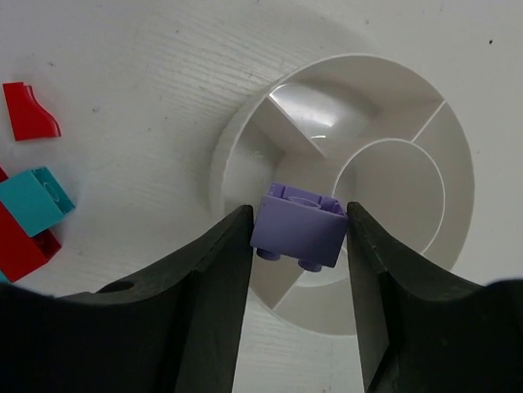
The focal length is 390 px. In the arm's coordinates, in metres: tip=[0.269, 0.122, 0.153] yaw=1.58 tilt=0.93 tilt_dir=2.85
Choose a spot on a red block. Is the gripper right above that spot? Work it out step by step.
Red block: pixel (31, 120)
Going straight down, the gripper lands at: (300, 211)
Error right in the picture ~ -0.118 m
Error up in the picture ~ 0.044 m
Picture right, in the arm's axes = (cos(yaw), sin(yaw)) = (cos(1.58), sin(1.58)) = (-0.009, 1.000)
Picture up, in the arm's axes = (-sin(yaw), cos(yaw)) = (-1.000, -0.009)
Move = error right * picture right + error up * picture up = -0.118 * (-0.009, 1.000) + 0.044 * (-1.000, -0.009) = (-0.043, -0.118) m
Goal = tip + move = (0.269, 0.122) + (-0.043, -0.118) = (0.226, 0.004) m
Distance to move = sqrt((-0.043)**2 + (-0.118)**2) = 0.126 m
Lined up (within 0.02 m)? 0.126 >= 0.02, so no
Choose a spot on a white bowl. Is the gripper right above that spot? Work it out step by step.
White bowl: pixel (354, 129)
Going straight down, the gripper lands at: (300, 211)
Error right in the picture ~ 0.083 m
Error up in the picture ~ 0.043 m
Picture right, in the arm's axes = (cos(yaw), sin(yaw)) = (cos(1.58), sin(1.58)) = (-0.009, 1.000)
Picture up, in the arm's axes = (-sin(yaw), cos(yaw)) = (-1.000, -0.009)
Move = error right * picture right + error up * picture up = 0.083 * (-0.009, 1.000) + 0.043 * (-1.000, -0.009) = (-0.044, 0.083) m
Goal = tip + move = (0.269, 0.122) + (-0.044, 0.083) = (0.225, 0.205) m
Distance to move = sqrt((-0.044)**2 + 0.083**2) = 0.094 m
Lined up (within 0.02 m)? 0.094 >= 0.02, so no
